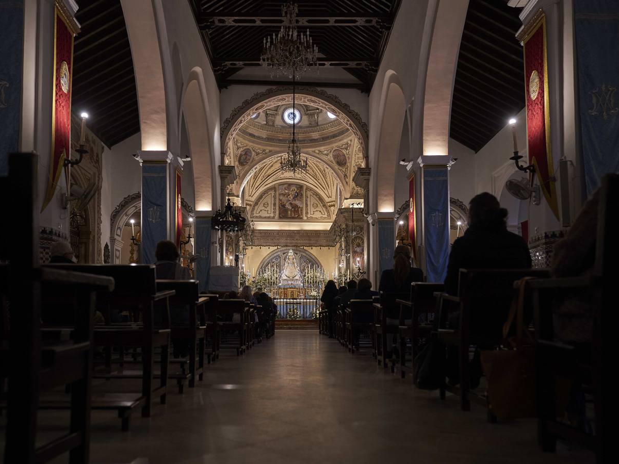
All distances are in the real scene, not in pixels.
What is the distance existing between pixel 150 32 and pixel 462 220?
10.2 m

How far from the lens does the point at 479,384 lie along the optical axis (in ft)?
14.8

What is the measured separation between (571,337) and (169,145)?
839 centimetres

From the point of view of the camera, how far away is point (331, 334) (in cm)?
1271

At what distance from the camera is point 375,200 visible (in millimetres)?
15411

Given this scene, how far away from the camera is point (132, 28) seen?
29.4 ft

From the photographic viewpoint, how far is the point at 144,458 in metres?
2.18

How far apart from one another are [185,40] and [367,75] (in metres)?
6.05

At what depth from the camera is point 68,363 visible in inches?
73.3

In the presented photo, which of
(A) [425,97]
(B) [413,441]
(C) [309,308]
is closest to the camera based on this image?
(B) [413,441]

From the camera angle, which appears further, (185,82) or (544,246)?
(185,82)

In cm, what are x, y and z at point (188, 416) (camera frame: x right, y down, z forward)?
(-60, 92, 307)

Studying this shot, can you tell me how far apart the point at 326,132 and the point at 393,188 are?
7.51 m

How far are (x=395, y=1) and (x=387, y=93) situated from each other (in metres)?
2.01

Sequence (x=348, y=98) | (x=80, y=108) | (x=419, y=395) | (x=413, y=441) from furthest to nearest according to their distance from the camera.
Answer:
(x=348, y=98) → (x=80, y=108) → (x=419, y=395) → (x=413, y=441)

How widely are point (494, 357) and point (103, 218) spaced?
1393 cm

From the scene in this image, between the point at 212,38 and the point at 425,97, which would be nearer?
the point at 425,97

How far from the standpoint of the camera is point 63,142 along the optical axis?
5.95 metres

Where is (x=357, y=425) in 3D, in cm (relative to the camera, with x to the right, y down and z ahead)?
(22, 89, 286)

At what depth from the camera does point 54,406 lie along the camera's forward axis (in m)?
2.72

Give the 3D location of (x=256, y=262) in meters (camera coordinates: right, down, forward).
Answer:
(-2.57, 1.45, 29.86)

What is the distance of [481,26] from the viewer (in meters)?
10.6
